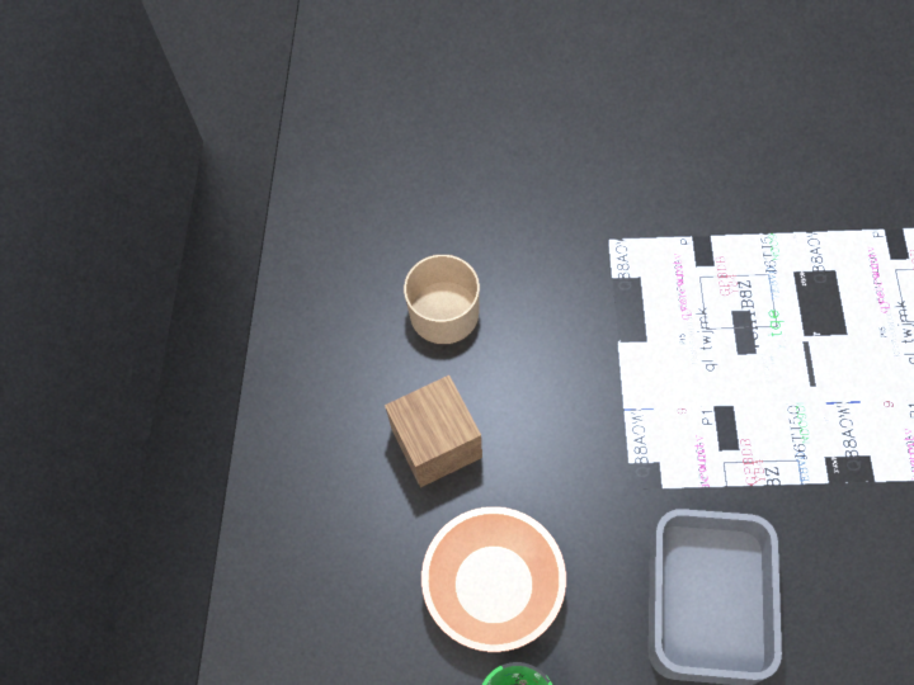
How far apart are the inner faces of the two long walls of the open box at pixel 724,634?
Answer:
7.4 cm
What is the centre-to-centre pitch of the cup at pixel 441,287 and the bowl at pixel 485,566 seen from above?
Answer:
21.9 cm
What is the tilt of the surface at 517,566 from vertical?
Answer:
89°
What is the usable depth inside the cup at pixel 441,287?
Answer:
4.2 cm
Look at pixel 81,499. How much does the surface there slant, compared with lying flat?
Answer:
90°
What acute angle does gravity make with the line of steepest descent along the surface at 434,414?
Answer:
90°
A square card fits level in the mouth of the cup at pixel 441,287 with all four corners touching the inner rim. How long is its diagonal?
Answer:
5.4 cm
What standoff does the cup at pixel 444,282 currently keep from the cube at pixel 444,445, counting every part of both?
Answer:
4.7 cm
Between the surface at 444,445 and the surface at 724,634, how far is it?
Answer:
23.3 cm
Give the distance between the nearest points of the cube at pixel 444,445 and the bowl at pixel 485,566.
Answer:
3.9 cm
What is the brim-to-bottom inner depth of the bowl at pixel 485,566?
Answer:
2.4 cm
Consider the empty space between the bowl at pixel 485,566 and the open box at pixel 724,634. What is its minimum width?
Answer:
6.0 cm
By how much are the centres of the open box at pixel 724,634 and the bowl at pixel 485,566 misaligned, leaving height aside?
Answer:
15.1 cm
